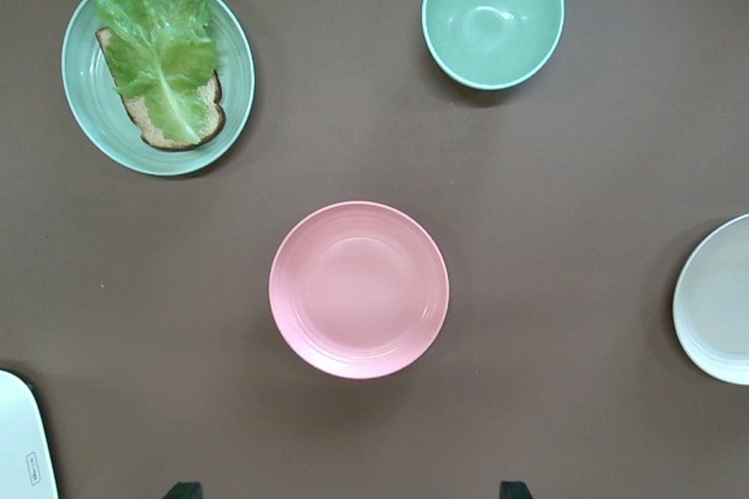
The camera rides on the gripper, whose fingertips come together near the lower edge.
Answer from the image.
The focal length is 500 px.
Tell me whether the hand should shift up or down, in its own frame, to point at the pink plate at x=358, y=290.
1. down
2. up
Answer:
2.
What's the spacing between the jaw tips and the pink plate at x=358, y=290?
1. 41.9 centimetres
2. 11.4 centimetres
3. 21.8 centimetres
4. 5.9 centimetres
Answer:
1.
